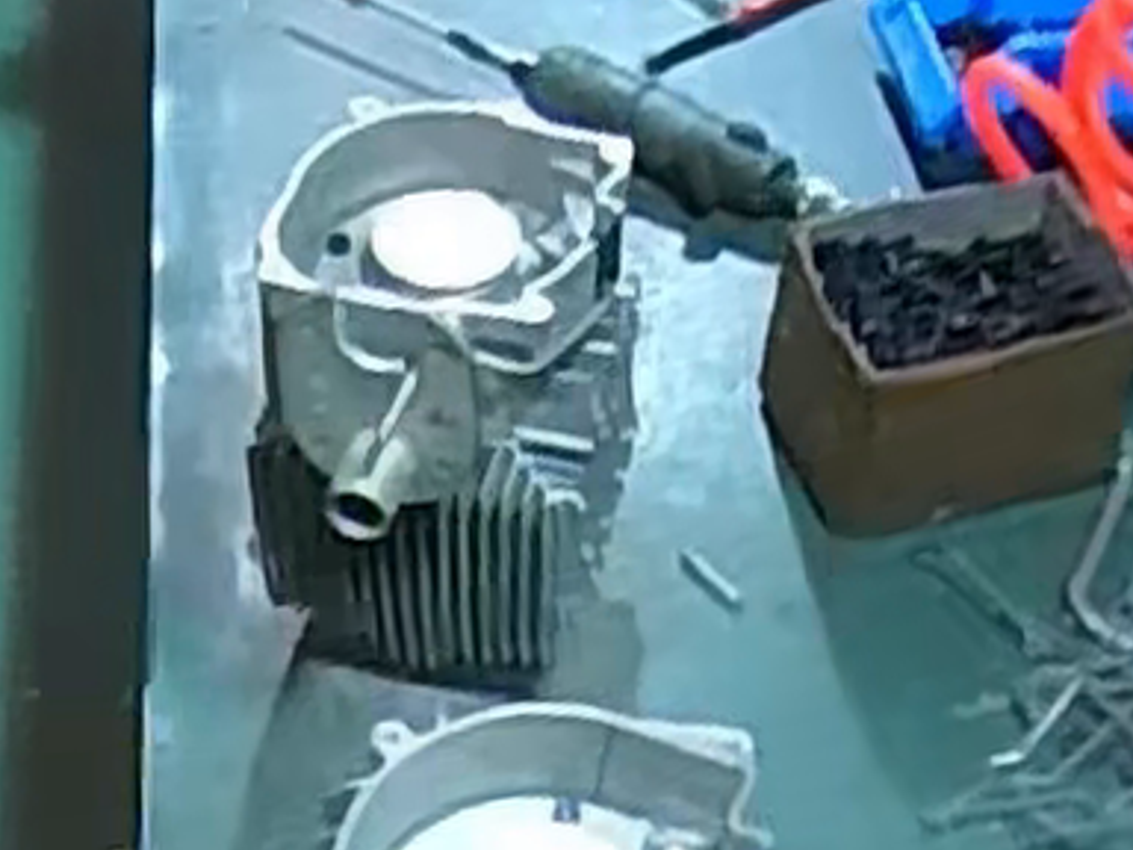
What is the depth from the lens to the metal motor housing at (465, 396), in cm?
83.7
